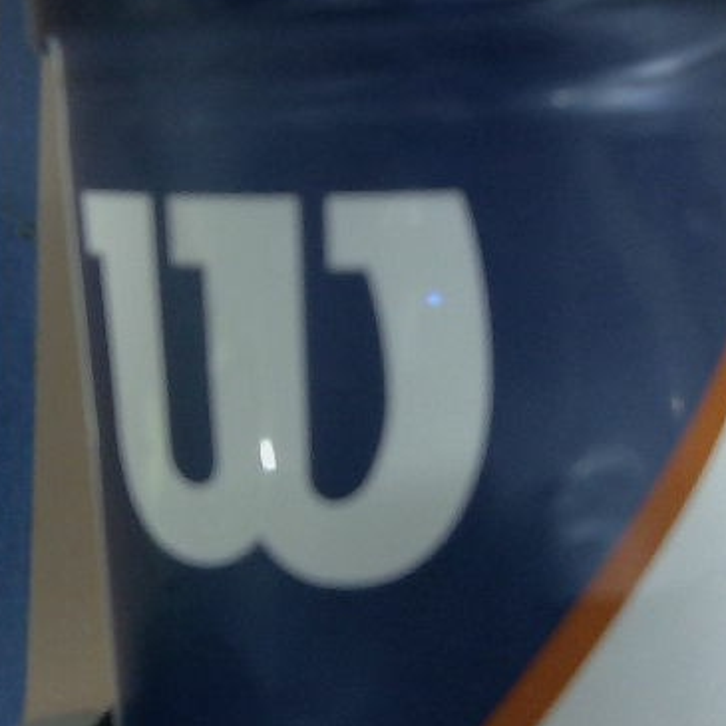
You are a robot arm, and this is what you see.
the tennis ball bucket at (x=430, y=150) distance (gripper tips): 9.9 cm
